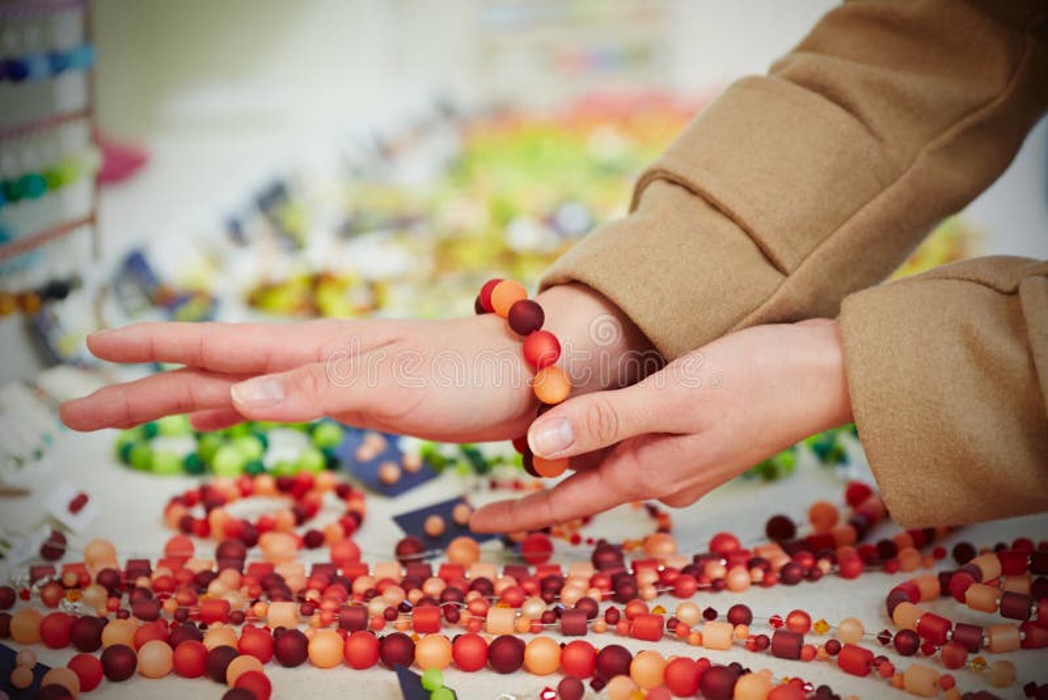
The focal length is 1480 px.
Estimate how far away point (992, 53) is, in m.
0.549
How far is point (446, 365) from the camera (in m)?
0.499
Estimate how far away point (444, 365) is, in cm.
49.9
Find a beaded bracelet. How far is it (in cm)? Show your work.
Location: (533, 354)
Edges: (510, 281), (560, 475)
Apparent span = √((560 - 510)² + (475 - 281)²) = 200 px
True span ≈ 6.8 cm
Depth = focal length · true span / apparent span = 1480 · 6.8 / 200 = 50.3 cm
